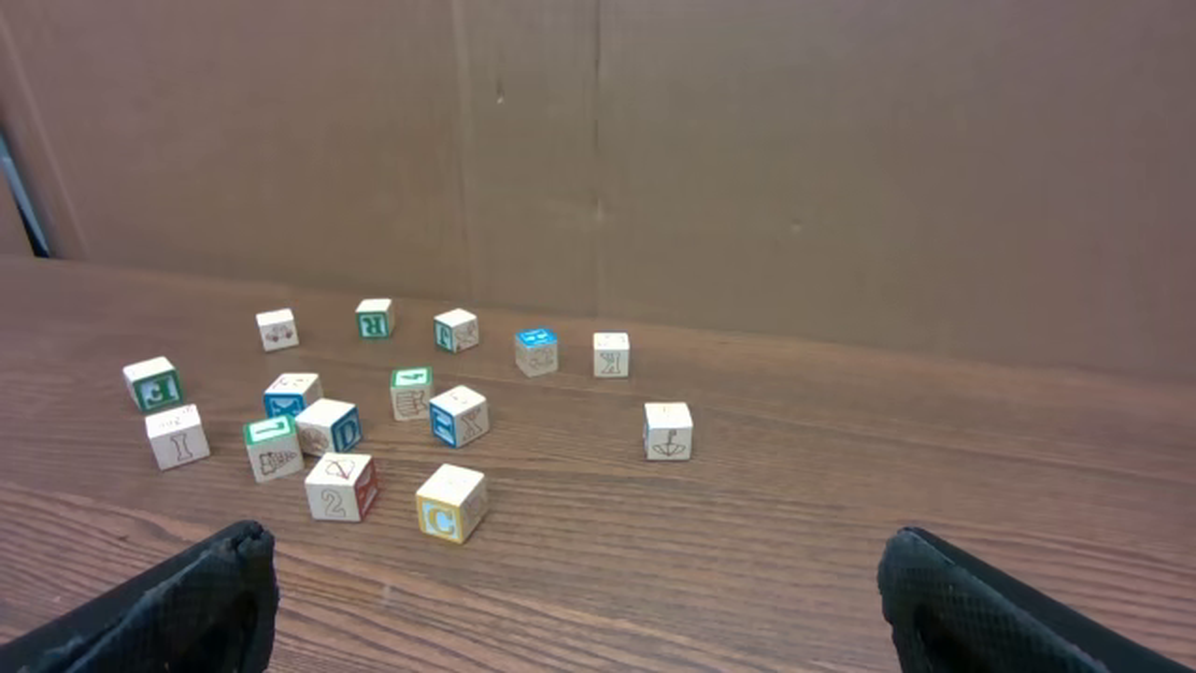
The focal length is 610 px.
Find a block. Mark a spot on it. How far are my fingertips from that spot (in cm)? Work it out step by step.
Where the fingertips would meet: at (591, 556), depth ≈ 9.5 cm
Block: at (451, 496), depth ≈ 34.1 cm
Ahead = object depth - fingertip depth = 34.1 - 9.5 = 24.6 cm
Right of the fingertips ≈ -7.9 cm
Down from the fingertips ≈ 5.7 cm
Distance = √(ahead² + right² + down²) = √(24.6² + (-7.9)² + 5.7²) = 26.5 cm
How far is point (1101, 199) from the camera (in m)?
0.484
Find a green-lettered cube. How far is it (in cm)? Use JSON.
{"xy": [152, 376], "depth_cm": 47.0}
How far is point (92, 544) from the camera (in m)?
0.344
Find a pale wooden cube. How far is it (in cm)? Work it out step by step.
Pixel: (172, 427)
Opposite edges: (168, 409), (185, 463)
Size in the image = √((185 - 168)² + (463 - 409)²) = 57 px
Actual size ≈ 3.8 cm
Depth = focal length × actual size / size in the image = 610 × 3.8 / 57 = 40.7 cm
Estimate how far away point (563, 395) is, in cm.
50.0
